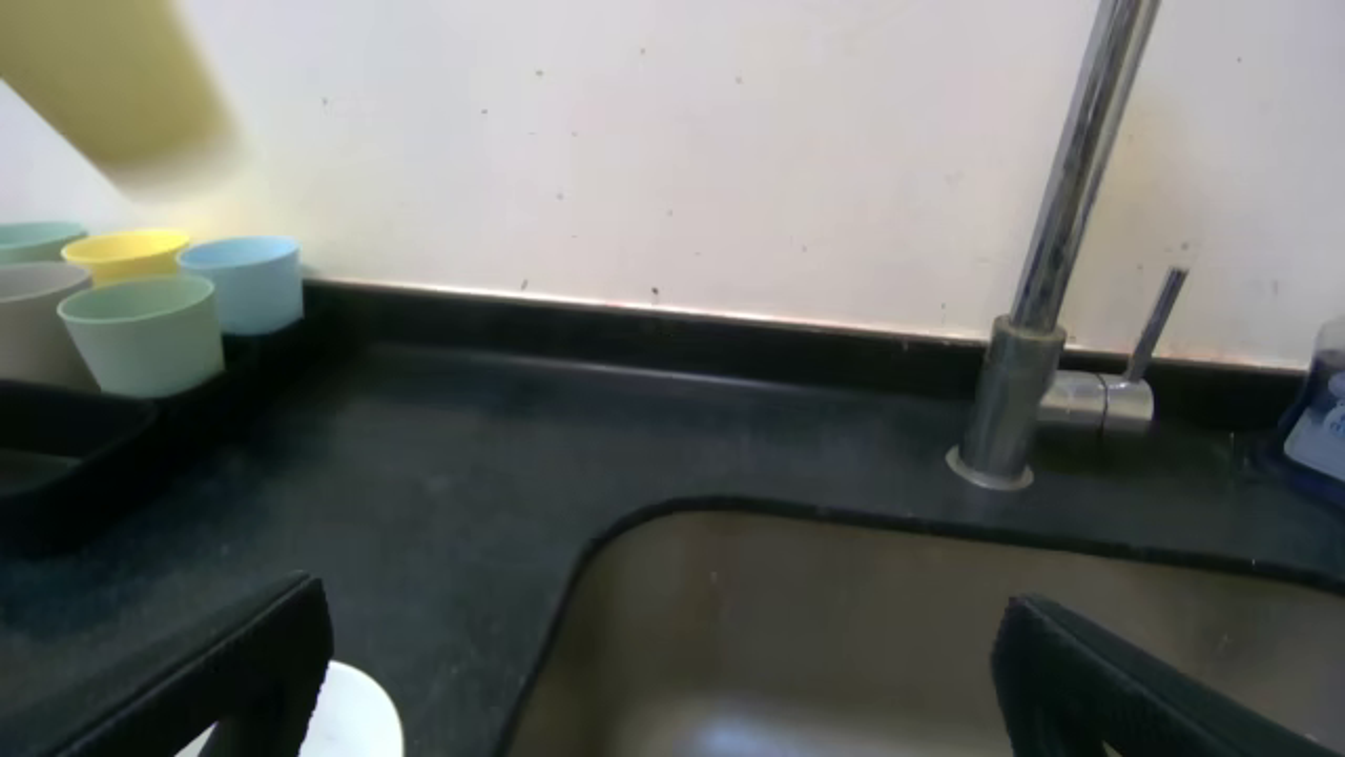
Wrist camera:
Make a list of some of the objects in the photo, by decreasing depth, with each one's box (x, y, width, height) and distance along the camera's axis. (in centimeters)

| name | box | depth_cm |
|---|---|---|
| yellow cup | [61, 229, 128, 57] | 47.4 |
| light blue cup | [179, 236, 124, 100] | 46.2 |
| blue soap bottle | [1280, 318, 65, 166] | 40.3 |
| metal sink | [500, 511, 845, 246] | 39.8 |
| black tray | [0, 309, 338, 248] | 39.8 |
| pale green cup | [59, 275, 166, 122] | 38.1 |
| metal faucet | [948, 0, 237, 490] | 37.4 |

